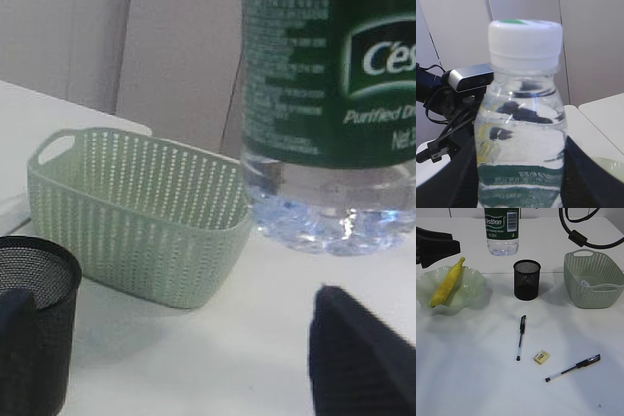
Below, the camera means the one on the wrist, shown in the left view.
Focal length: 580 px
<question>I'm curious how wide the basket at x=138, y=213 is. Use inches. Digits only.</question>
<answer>7.9</answer>
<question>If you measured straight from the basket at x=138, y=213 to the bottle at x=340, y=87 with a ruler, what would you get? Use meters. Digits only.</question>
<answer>0.330</answer>
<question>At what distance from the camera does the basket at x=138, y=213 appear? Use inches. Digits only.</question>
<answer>18.6</answer>
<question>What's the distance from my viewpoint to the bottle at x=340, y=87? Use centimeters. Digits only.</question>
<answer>15.5</answer>
